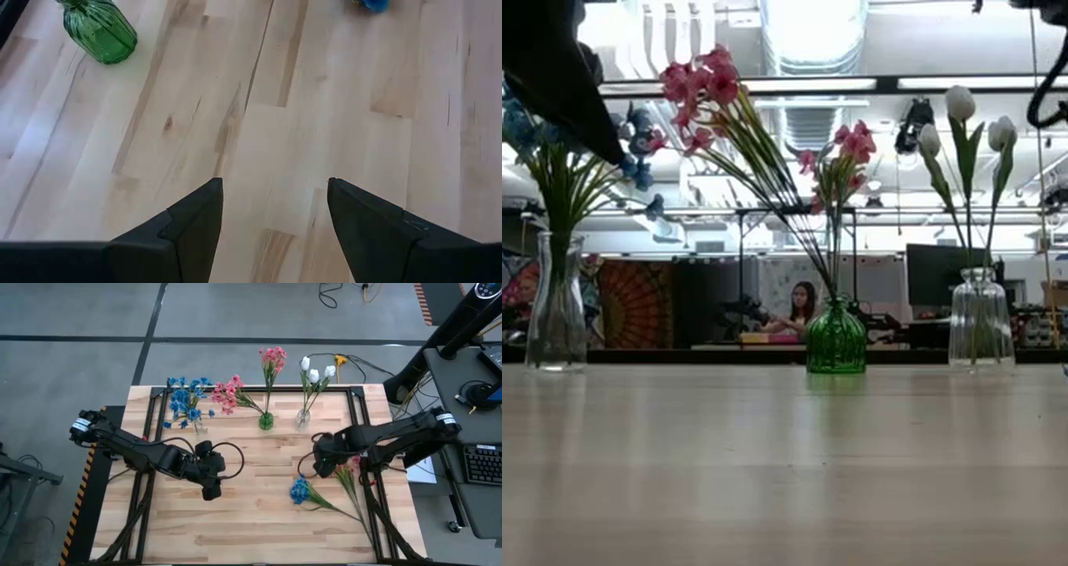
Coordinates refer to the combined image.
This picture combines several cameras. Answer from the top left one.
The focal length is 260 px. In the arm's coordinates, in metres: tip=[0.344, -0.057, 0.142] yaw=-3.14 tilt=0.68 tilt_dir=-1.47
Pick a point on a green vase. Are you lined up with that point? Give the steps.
Green vase: pixel (99, 32)
Going straight down, the gripper lands at: (275, 212)
Offset right in the image ≈ -0.193 m
Offset up in the image ≈ 0.194 m
Image right, in the arm's axes = (cos(yaw), sin(yaw)) = (cos(-3.14), sin(-3.14)) = (-1.000, -0.002)
Image up, in the arm's axes = (-sin(yaw), cos(yaw)) = (0.002, -1.000)
Move = offset right · image right + offset up · image up = -0.193 · (-1.000, -0.002) + 0.194 · (0.002, -1.000) = (0.193, -0.194) m
Target = tip + move = (0.344, -0.057) + (0.193, -0.194) = (0.537, -0.251) m
Length of the move = √(0.193² + (-0.194)²) = 0.274 m
Lined up (within 0.02 m)? 0.274 ≥ 0.02, so no
